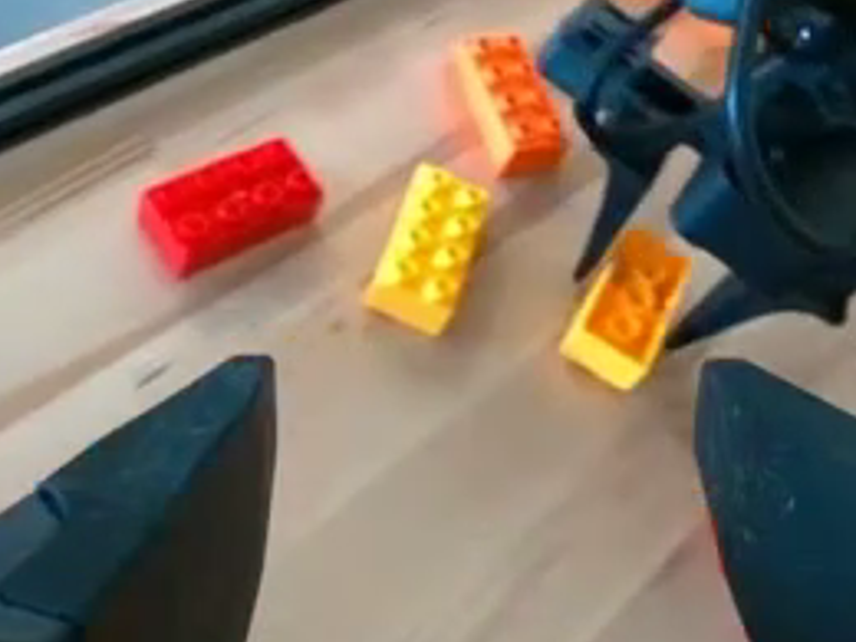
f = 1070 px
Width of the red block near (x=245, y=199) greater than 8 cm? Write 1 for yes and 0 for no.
0
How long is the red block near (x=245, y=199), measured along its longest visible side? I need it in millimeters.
Roughly 64 mm.
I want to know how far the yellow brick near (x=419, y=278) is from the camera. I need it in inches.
Roughly 16.1 in.
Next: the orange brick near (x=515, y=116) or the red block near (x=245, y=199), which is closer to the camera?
The red block.
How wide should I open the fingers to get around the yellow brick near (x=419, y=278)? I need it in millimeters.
Roughly 32 mm.
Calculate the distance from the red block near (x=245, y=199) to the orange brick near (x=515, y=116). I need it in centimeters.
Roughly 13.3 cm.
